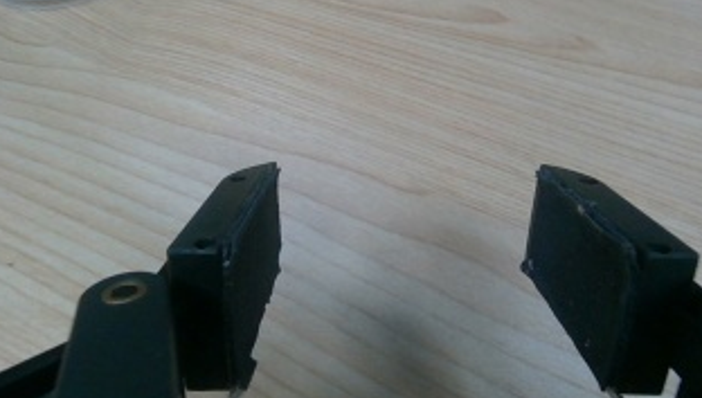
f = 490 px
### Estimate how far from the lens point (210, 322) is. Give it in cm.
about 7.3 centimetres

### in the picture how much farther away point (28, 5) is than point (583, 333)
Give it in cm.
about 11.5 centimetres

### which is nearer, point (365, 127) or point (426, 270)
point (426, 270)

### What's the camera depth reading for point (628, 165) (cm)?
about 16.3 centimetres

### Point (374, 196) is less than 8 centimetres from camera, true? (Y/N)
N

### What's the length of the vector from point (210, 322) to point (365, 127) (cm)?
about 10.9 centimetres

